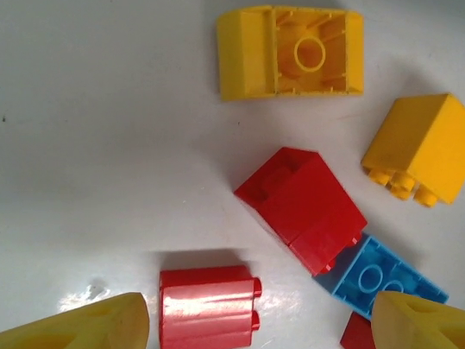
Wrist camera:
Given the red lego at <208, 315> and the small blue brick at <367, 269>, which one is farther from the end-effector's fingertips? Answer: the small blue brick
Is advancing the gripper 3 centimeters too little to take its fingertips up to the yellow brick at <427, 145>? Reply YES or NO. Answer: YES
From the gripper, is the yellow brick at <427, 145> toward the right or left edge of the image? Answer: right
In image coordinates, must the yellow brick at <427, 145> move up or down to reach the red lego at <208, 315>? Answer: down
